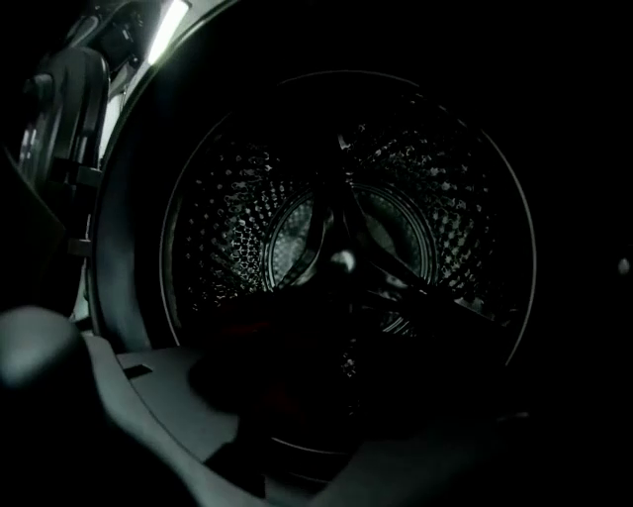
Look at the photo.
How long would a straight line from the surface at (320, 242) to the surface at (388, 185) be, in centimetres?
I'd say 24.1 cm.
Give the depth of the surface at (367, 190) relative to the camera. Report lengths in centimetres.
About 39.6 cm.
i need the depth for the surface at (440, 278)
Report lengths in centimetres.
Roughly 28.2 cm.
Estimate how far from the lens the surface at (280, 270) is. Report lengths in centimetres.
The camera is 47.5 cm from the surface at (280, 270).
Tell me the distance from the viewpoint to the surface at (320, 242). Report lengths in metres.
Maybe 0.410 m.
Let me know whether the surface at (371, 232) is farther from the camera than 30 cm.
Yes
